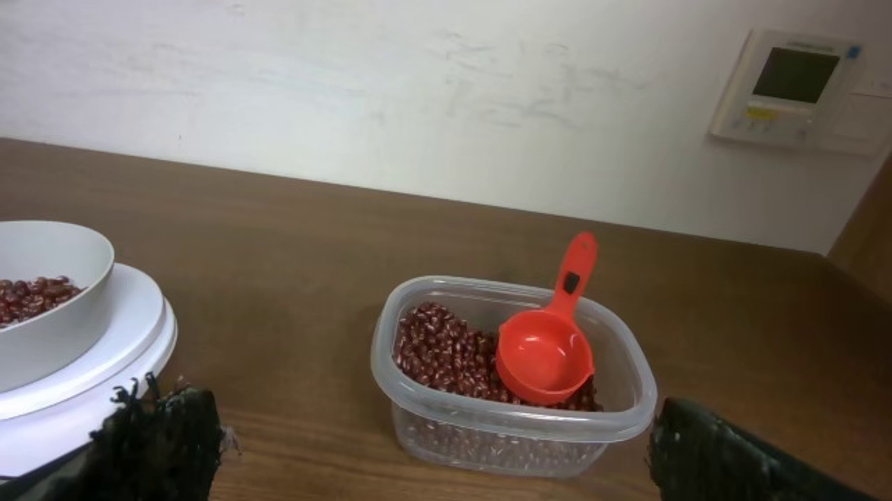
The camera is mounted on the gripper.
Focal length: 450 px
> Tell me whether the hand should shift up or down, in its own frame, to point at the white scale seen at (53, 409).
Down
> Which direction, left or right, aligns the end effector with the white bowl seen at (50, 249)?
Left
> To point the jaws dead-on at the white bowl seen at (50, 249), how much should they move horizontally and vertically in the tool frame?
256 mm left, 50 mm down
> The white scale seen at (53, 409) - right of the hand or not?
No
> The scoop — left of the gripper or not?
No
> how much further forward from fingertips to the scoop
170 mm
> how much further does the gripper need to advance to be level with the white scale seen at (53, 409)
109 mm
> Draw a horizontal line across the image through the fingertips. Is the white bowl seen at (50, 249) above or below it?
Above
